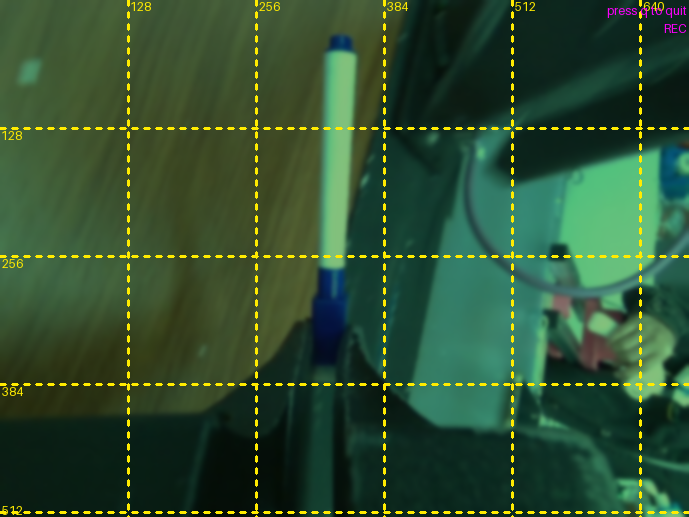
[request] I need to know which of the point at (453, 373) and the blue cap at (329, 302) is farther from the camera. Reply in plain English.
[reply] That's the point at (453, 373).
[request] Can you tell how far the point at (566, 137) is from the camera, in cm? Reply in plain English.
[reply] Estimated at 15.2 cm.
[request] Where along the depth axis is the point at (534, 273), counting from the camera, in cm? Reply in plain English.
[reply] Looks like 61.8 cm.
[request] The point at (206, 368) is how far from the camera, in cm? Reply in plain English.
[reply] 17.7 cm or so.
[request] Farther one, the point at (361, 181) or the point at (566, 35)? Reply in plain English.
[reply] The point at (361, 181) is deeper.
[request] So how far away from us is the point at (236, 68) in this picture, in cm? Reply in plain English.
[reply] 18.5 cm, roughly.
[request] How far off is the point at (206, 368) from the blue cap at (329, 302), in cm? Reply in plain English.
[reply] It's about 7.5 cm.
